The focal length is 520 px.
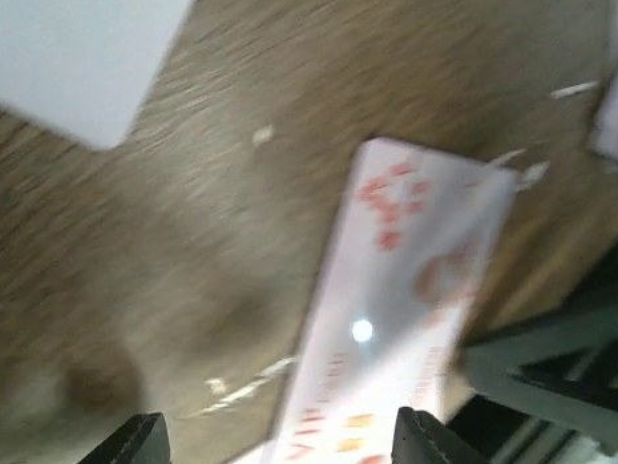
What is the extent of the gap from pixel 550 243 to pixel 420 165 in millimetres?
72

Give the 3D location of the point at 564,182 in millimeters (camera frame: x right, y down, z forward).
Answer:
(74, -14, 157)

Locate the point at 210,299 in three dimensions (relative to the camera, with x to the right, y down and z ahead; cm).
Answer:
(-1.9, 1.3, 9.8)

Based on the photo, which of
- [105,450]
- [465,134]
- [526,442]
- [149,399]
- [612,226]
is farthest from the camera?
[526,442]

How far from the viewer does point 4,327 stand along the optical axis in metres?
0.077

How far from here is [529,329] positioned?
0.153 meters

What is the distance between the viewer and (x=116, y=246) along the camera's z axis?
0.083 m

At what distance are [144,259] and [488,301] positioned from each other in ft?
0.354

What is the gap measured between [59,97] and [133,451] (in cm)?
5.2

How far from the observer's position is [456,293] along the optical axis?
14.5 cm

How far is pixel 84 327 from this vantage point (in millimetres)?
85

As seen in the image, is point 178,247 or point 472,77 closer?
point 178,247

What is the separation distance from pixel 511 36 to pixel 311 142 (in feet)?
0.184

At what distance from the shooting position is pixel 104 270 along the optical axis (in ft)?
0.273

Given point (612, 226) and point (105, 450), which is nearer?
point (105, 450)

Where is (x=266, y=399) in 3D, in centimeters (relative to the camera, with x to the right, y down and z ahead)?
(-1.0, 3.8, 11.7)

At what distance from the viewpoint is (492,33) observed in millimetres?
116

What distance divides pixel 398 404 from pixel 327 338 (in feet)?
0.140

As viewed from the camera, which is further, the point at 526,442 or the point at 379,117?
the point at 526,442

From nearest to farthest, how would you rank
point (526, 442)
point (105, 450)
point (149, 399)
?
point (105, 450) < point (149, 399) < point (526, 442)

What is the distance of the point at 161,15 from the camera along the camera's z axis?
74 millimetres

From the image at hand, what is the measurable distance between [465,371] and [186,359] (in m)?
0.098

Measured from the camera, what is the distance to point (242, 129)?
89 millimetres
